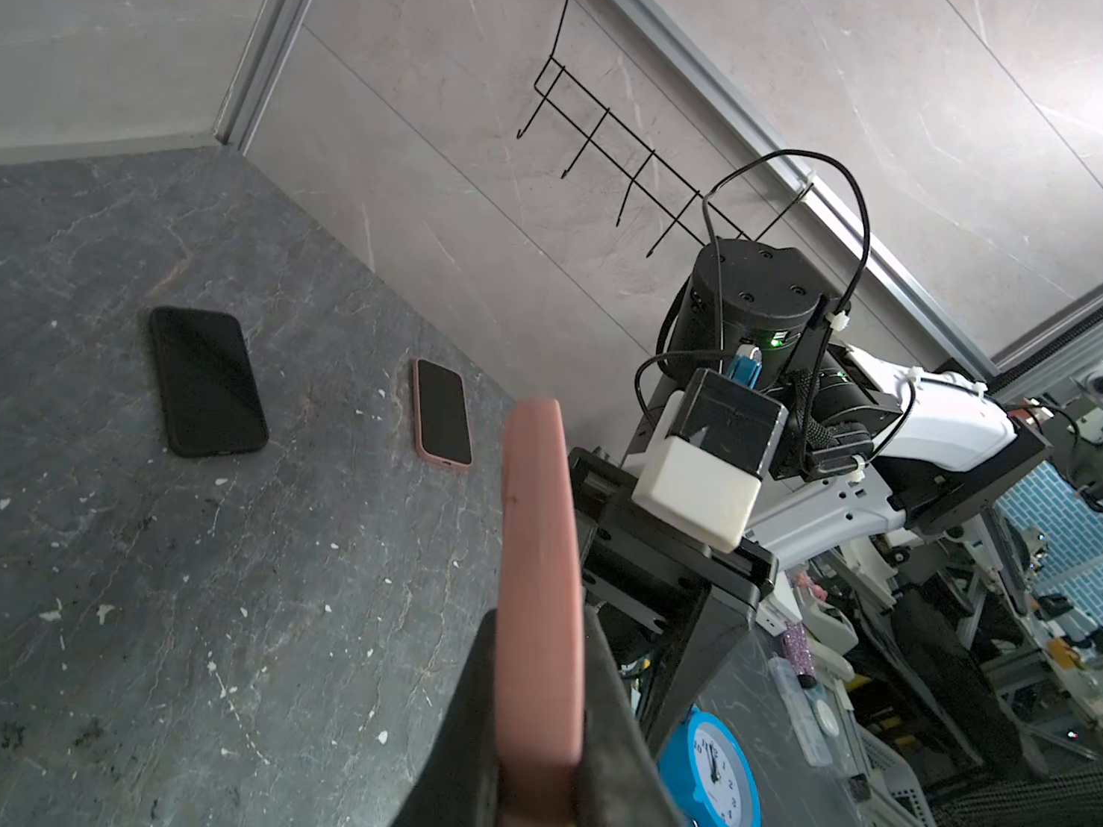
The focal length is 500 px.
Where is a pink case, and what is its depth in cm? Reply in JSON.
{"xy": [538, 610], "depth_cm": 6.7}
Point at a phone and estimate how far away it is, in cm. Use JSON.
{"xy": [215, 421], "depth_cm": 43.5}
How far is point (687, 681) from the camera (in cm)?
18.3
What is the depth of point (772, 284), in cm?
23.1
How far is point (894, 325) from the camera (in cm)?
68.0
